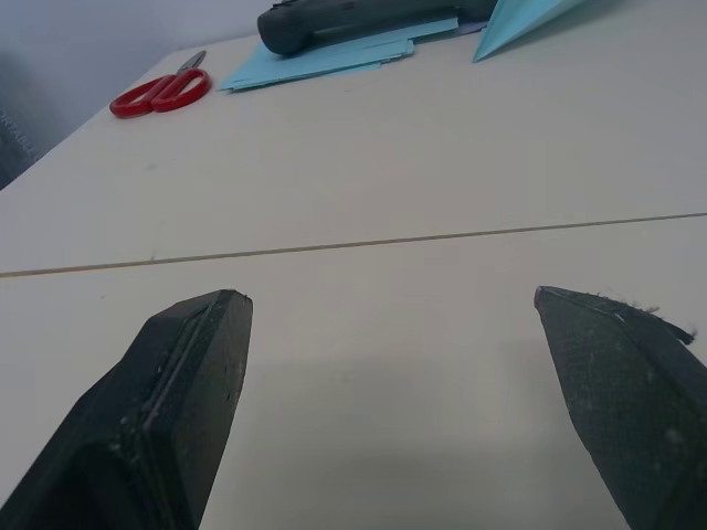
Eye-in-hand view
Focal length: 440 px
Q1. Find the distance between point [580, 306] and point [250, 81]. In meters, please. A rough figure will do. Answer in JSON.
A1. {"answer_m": 0.40}

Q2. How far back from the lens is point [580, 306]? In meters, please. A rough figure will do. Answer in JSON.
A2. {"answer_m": 0.08}

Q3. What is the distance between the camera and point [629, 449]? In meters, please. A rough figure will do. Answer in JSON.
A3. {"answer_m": 0.07}

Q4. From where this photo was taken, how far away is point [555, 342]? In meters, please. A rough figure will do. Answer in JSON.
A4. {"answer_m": 0.09}

